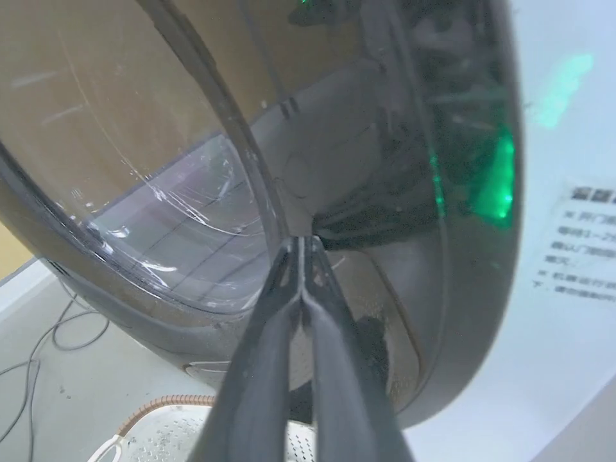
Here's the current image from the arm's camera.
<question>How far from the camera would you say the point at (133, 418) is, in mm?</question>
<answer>Roughly 401 mm.</answer>
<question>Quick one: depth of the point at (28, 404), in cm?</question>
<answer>Roughly 61.6 cm.</answer>
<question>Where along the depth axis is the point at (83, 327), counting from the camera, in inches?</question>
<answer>It's roughly 29.5 in from the lens.</answer>
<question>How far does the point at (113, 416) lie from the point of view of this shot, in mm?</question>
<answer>Depth: 569 mm.</answer>
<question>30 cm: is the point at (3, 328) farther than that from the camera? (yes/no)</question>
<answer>Yes.</answer>
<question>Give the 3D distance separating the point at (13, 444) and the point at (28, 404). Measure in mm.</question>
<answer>Around 80 mm, point to point.</answer>
